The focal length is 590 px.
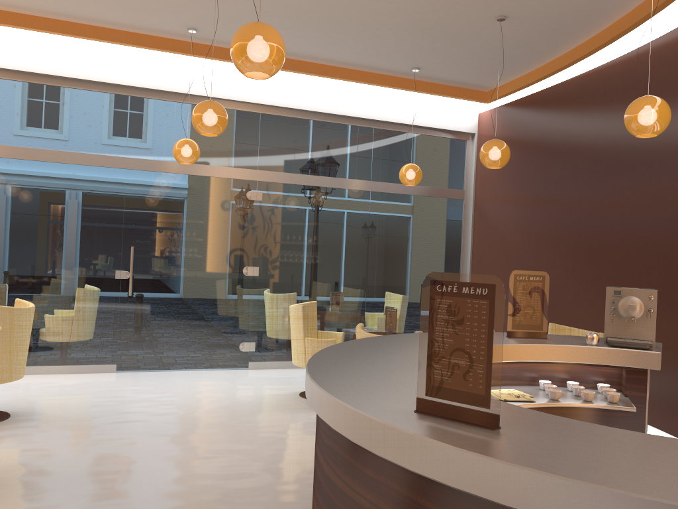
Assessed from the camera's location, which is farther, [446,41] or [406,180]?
[406,180]

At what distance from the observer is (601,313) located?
630 cm

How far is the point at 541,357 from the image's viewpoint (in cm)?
336

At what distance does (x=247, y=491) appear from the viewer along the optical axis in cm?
381

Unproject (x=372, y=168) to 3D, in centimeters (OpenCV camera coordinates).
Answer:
(48, -123, 836)

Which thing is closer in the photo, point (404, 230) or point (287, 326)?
point (287, 326)

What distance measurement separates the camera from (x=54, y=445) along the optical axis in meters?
4.51

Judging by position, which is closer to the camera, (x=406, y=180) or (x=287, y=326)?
(x=406, y=180)

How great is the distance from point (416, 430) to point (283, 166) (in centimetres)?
664

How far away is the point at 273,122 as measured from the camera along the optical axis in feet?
25.7

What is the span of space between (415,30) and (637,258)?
327 cm

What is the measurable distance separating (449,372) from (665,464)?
1.85ft

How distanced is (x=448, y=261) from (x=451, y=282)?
23.8 ft

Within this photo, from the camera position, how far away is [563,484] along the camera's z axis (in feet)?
4.08

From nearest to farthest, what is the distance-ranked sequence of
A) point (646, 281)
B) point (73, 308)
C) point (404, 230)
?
point (646, 281) < point (73, 308) < point (404, 230)

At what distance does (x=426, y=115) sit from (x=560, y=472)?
774cm

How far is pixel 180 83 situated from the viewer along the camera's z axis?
289 inches

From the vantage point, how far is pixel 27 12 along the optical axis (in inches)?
247

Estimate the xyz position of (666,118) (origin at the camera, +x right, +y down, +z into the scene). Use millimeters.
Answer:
(2245, -933, 4026)

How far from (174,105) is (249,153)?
3.62 feet

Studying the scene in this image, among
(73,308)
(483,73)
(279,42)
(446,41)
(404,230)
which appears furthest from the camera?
(404,230)

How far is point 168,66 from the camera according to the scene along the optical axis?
7.28m

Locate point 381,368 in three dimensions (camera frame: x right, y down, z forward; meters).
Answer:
(0.17, 0.46, 2.38)
